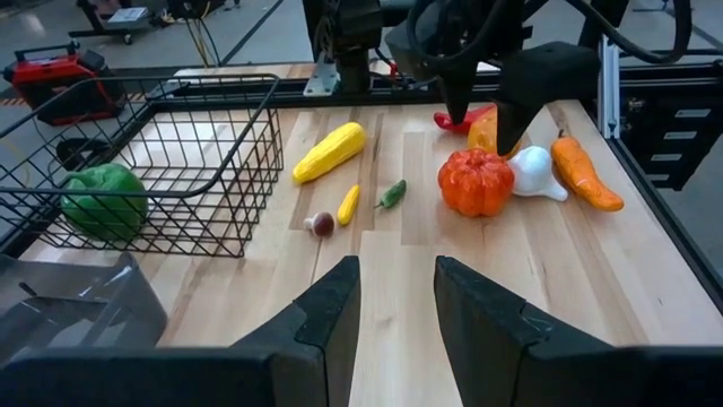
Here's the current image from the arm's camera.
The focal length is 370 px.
(1) What sign is the white garlic's horizontal offset from centre if rightward counts as positive, positive or negative?
A) positive
B) negative
Solution: A)
(2) Suppose the ribbed orange-red pumpkin stays put and the orange carrot is blown toward it. Would the orange carrot drift to the right in the photo?
A) no
B) yes
Solution: A)
(3) If a vertical line is drawn on the image halfway between the ribbed orange-red pumpkin and the orange carrot, is the orange carrot to its left or right?
A) left
B) right
Solution: B)
(4) Swinging the camera to the left, is the white garlic lost from view earlier or later than the middle of the current shot?
A) earlier
B) later
Solution: A)
